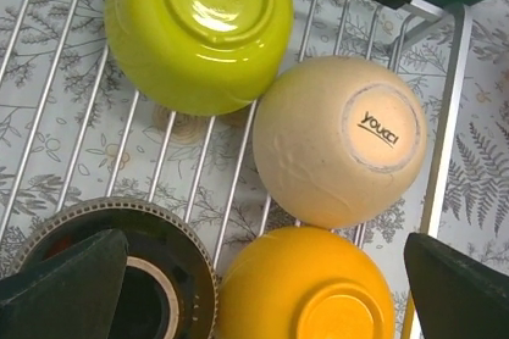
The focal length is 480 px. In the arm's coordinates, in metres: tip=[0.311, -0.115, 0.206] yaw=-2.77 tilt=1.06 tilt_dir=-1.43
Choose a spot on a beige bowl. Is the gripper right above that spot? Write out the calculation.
Beige bowl: pixel (339, 126)
Going straight down, the gripper lands at: (191, 246)
Gap right in the picture ~ 0.070 m
Gap up in the picture ~ 0.063 m
Picture right, in the arm's axes = (cos(yaw), sin(yaw)) = (cos(-2.77), sin(-2.77)) = (-0.932, -0.363)
Picture up, in the arm's axes = (-sin(yaw), cos(yaw)) = (0.363, -0.932)
Move = gap right * picture right + gap up * picture up = 0.070 * (-0.932, -0.363) + 0.063 * (0.363, -0.932) = (-0.042, -0.084) m
Target = tip + move = (0.311, -0.115) + (-0.042, -0.084) = (0.269, -0.199) m
Distance to move = sqrt((-0.042)**2 + (-0.084)**2) = 0.094 m
Lined up (within 0.02 m)? 0.094 >= 0.02, so no
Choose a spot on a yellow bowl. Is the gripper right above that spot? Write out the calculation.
Yellow bowl: pixel (198, 5)
Going straight down, the gripper lands at: (191, 246)
Gap right in the picture ~ -0.004 m
Gap up in the picture ~ 0.123 m
Picture right, in the arm's axes = (cos(yaw), sin(yaw)) = (cos(-2.77), sin(-2.77)) = (-0.932, -0.363)
Picture up, in the arm's axes = (-sin(yaw), cos(yaw)) = (0.363, -0.932)
Move = gap right * picture right + gap up * picture up = -0.004 * (-0.932, -0.363) + 0.123 * (0.363, -0.932) = (0.048, -0.113) m
Target = tip + move = (0.311, -0.115) + (0.048, -0.113) = (0.359, -0.228) m
Distance to move = sqrt(0.048**2 + (-0.113)**2) = 0.123 m
Lined up (within 0.02 m)? 0.123 >= 0.02, so no
